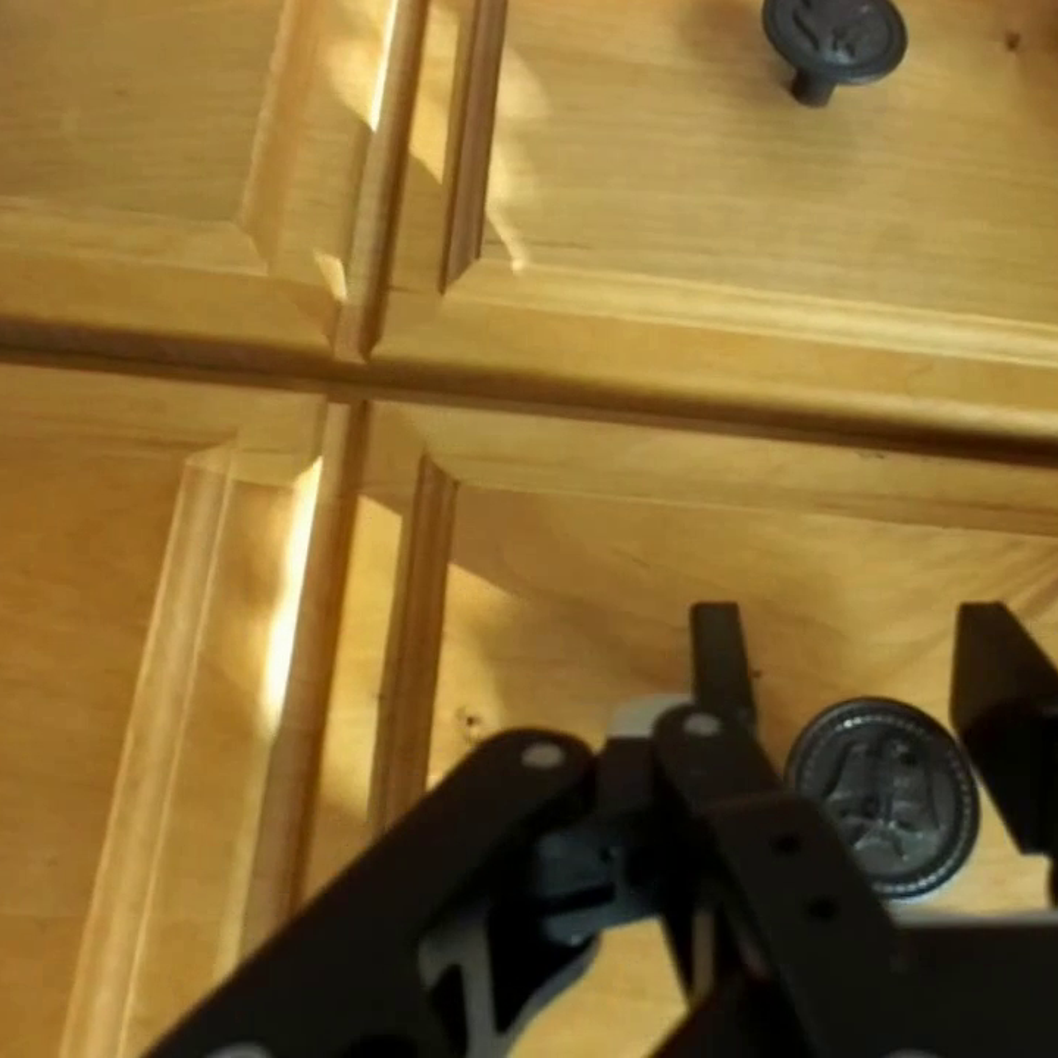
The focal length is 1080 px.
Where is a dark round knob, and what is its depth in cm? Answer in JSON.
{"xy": [847, 41], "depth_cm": 22.2}
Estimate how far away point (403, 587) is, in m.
0.186
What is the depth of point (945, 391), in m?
0.224
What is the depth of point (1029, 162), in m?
0.245
